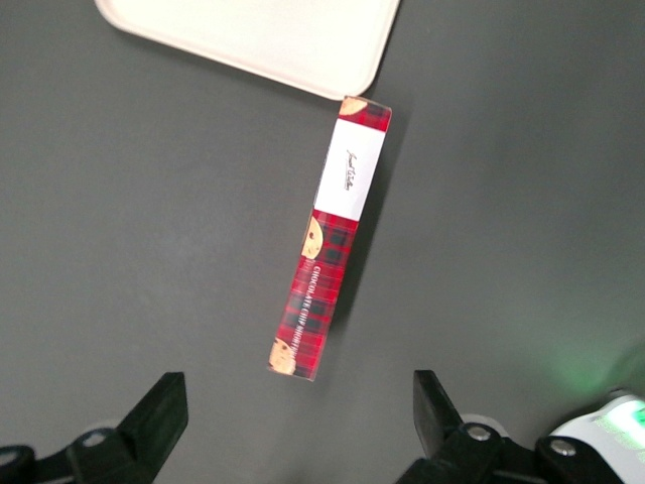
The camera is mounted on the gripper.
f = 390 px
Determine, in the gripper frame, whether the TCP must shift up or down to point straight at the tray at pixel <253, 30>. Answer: up
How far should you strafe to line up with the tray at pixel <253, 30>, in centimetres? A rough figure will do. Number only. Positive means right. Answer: -5
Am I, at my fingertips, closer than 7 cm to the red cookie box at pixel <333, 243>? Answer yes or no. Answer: No.
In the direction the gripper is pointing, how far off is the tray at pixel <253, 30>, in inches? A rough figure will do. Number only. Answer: 10
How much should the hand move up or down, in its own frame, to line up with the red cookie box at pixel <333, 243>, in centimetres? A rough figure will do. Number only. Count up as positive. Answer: 3
